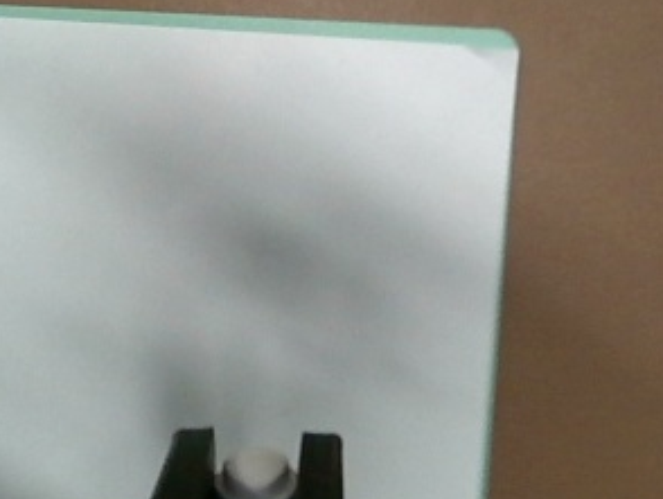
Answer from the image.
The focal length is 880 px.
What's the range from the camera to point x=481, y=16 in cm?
31.5 cm
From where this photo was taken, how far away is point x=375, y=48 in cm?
31.5 cm
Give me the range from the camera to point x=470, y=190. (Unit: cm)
32.6 cm
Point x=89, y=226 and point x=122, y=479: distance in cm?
10.0 cm
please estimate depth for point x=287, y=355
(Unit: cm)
33.7 cm
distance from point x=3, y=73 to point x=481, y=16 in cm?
17.7 cm
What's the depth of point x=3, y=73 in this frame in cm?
31.3 cm
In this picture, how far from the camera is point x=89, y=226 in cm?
32.5 cm
